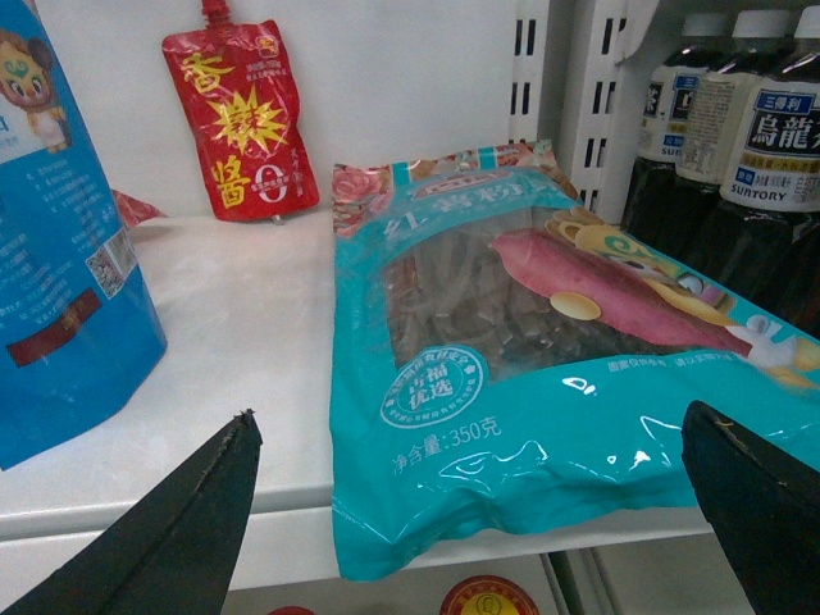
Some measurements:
**how far left-right is the red pouch at (245, 122) relative to the hand
Measure in millimeters. Return JSON. Count right as positive.**
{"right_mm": -148}

**How far is the blue pack at (64, 256) from where the fingertips are? Measure in millimeters. Return JSON.**
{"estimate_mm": 192}

**how far away is the teal bag at (513, 372) from the camera in this shot
Measure in millimeters. Return JSON.**
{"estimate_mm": 191}

**The teal bag at (513, 372) — left of the gripper or not? Return JSON.**
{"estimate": false}

**How far ahead of the fingertips is the red pouch at (245, 122), measured along the gripper's pointing direction? Measure in millimeters. Return JSON.**
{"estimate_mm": 362}

